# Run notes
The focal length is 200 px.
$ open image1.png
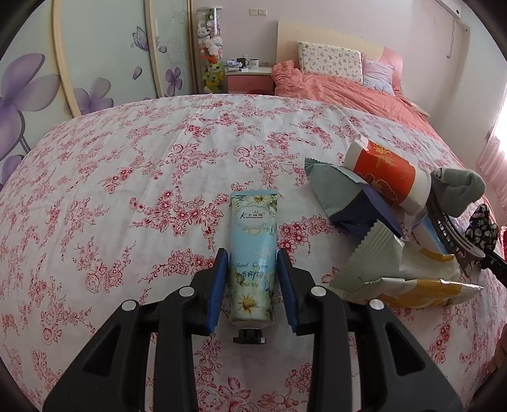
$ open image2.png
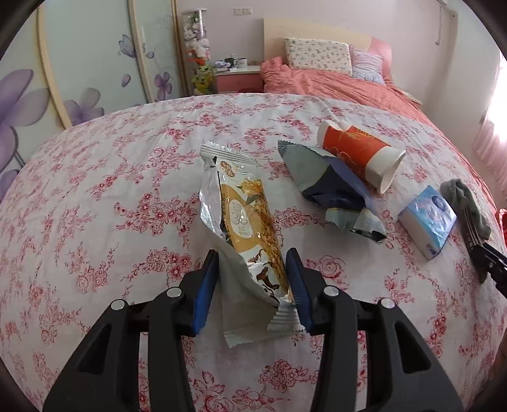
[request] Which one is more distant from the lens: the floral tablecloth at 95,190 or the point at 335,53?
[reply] Looks like the point at 335,53.
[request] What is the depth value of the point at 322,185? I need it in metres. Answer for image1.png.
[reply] It's about 0.159 metres away.
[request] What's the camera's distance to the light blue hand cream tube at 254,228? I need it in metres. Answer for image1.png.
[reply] Around 0.124 metres.
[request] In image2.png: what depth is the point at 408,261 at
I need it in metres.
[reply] Its depth is about 0.121 metres.
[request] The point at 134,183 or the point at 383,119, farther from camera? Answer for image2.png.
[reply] The point at 383,119, by depth.
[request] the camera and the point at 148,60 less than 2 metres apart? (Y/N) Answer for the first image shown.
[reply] Y.
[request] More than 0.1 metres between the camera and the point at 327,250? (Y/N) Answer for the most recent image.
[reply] Y.
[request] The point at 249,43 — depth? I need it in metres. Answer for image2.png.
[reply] Roughly 1.517 metres from the viewpoint.
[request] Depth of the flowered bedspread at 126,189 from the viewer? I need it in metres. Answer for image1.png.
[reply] I'd estimate 0.169 metres.
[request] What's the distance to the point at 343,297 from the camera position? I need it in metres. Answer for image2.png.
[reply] The point at 343,297 sits about 0.069 metres away.
